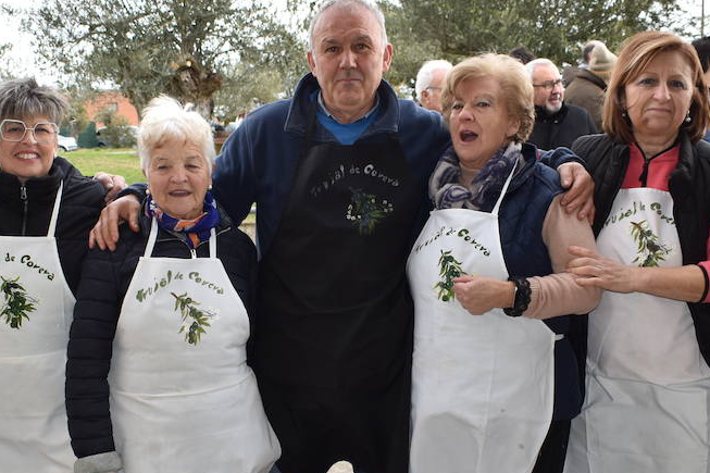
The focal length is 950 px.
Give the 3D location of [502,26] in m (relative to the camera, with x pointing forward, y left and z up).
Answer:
(17.22, -2.53, 3.62)

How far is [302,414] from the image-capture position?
262cm

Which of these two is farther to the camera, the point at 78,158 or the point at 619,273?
the point at 78,158

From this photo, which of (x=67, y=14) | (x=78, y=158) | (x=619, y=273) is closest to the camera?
(x=619, y=273)

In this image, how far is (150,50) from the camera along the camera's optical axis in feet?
54.1

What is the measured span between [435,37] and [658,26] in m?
4.01

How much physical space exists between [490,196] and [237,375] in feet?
2.68

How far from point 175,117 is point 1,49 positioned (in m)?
18.8

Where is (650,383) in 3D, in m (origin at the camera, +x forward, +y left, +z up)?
(2.62, -0.78, -0.39)

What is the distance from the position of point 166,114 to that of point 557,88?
3.16 meters

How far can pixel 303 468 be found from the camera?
267 centimetres

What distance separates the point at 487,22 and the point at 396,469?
51.7 ft

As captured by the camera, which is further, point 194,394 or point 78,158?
point 78,158

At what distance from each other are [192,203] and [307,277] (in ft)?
1.21

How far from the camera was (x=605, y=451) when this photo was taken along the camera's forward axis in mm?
2712

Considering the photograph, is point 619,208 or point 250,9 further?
point 250,9

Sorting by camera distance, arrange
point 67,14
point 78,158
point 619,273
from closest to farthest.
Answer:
1. point 619,273
2. point 67,14
3. point 78,158

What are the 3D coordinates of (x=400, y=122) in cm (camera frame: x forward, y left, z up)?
(269, -12, 31)

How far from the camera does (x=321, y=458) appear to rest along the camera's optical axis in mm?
2684

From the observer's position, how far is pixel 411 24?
1846cm

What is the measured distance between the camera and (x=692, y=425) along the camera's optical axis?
2583 mm

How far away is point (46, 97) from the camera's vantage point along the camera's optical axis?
259 centimetres

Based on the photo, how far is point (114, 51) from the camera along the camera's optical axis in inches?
646
